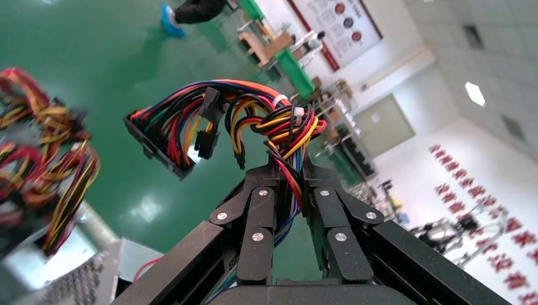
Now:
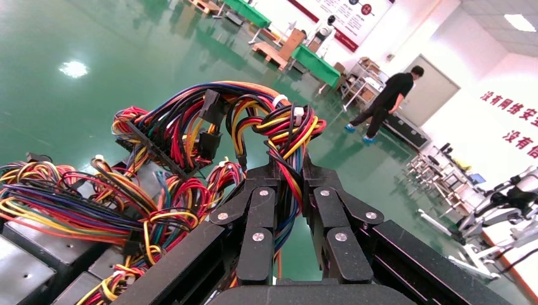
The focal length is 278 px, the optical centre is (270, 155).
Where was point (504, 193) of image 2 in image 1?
[417, 236]
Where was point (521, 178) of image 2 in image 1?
[433, 227]
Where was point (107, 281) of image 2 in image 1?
out of view
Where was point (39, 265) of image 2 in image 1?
out of view
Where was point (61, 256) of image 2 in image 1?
out of view
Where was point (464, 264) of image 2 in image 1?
hidden
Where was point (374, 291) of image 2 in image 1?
on the gripper
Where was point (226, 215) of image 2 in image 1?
on the gripper
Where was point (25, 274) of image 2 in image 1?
out of view
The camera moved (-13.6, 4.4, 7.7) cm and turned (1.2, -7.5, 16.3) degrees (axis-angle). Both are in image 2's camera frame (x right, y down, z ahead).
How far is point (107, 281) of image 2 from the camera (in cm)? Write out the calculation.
Match in image 1: out of view, so can't triangulate
Estimated depth: about 18.8 cm
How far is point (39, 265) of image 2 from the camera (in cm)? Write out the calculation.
Match in image 1: out of view, so can't triangulate
Estimated depth: about 22.4 cm
